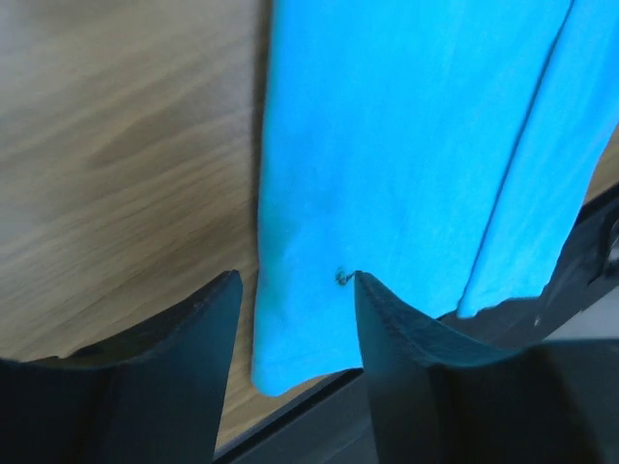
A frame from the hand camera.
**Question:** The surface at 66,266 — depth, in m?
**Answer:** The depth is 0.146 m.

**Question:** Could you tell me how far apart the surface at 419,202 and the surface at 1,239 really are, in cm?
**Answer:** The distance is about 18.9 cm.

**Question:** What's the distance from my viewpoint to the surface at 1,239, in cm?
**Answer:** The camera is 13.2 cm from the surface at 1,239.

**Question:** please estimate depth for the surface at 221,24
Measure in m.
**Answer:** About 0.133 m from the camera.

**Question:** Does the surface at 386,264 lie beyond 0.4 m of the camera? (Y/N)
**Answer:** N

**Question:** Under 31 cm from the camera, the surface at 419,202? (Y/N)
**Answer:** Y

